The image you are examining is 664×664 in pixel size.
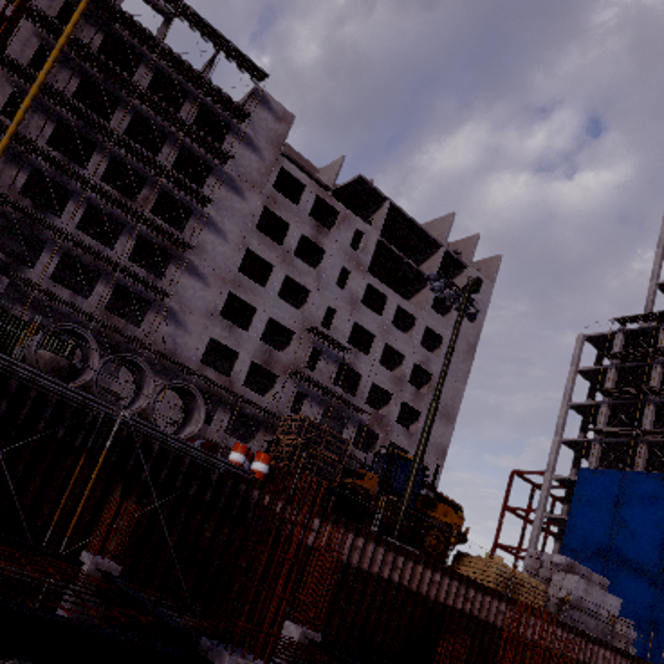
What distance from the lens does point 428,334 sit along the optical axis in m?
60.7

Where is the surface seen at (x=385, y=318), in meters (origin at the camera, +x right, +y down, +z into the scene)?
(4.50, -1.02, 54.57)

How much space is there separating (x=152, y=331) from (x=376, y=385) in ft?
71.7

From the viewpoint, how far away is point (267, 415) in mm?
44866

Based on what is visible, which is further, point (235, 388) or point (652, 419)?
point (652, 419)

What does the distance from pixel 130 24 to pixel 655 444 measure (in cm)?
5526

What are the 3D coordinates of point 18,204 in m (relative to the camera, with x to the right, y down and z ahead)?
(-19.30, -7.85, 33.92)

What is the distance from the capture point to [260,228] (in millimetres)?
51783

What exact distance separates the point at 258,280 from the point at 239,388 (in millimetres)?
11964

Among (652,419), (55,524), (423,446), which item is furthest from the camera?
(652,419)

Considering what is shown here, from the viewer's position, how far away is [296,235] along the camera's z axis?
162 ft

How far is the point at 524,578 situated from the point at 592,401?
4067cm

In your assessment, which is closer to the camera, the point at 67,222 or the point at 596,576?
the point at 596,576

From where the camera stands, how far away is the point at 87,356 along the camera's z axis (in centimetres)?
1521

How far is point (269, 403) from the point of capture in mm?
45425

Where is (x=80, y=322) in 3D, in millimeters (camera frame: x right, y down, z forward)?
(-16778, -680, 36539)

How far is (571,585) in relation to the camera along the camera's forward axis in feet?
90.1

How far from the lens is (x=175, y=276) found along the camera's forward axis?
4170 centimetres

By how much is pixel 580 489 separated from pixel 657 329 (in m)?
18.0

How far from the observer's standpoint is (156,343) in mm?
39955

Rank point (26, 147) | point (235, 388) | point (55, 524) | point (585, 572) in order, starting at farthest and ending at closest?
1. point (235, 388)
2. point (26, 147)
3. point (585, 572)
4. point (55, 524)

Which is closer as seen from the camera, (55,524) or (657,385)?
(55,524)

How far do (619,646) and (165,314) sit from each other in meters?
32.3
